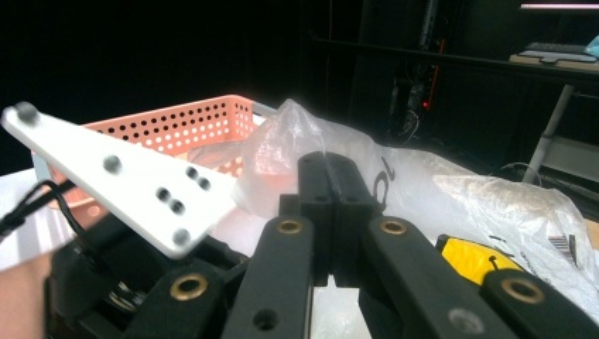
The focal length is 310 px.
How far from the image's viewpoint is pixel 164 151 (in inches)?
19.25

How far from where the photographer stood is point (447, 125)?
5.990ft

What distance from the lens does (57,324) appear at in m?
0.119

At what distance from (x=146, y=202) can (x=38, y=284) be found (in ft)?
0.178

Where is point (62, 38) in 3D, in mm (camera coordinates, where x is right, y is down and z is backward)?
(-656, -362, -847)

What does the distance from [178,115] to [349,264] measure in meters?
0.466

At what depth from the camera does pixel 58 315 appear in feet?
0.390

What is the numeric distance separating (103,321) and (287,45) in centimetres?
148.6

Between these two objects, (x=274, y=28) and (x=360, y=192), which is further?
(x=274, y=28)

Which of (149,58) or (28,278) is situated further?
(149,58)

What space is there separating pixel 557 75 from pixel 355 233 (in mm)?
1027

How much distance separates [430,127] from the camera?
194.0cm

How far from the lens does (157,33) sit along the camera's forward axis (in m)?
1.029

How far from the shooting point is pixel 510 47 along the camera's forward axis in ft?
5.227

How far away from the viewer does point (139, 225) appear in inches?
4.50

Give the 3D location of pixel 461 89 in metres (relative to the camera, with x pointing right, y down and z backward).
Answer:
(0.906, -0.444, -1.707)

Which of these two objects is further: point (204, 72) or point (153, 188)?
point (204, 72)
